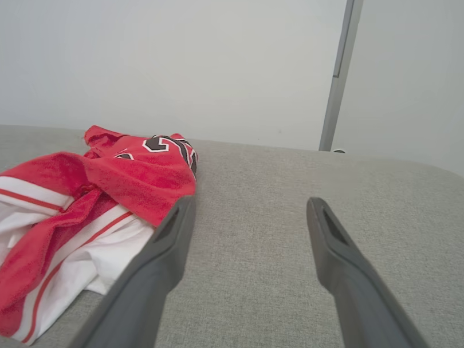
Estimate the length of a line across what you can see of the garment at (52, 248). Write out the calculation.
Real size: about 10.7 cm
Edges: (2, 172), (81, 290)
Size in the image = sqrt((81 - 2)^2 + (290 - 172)^2) = 142 px
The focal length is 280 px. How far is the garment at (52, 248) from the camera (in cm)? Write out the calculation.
Distance from the camera = focal length * real size / size in the image = 280 * 10.7 / 142 = 21.1 cm
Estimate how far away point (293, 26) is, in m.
0.586
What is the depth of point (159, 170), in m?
0.248
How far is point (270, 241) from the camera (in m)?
0.271
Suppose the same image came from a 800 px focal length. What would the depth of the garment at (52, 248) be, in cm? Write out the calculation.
Distance from the camera = focal length * real size / size in the image = 800 * 10.7 / 142 = 60.3 cm
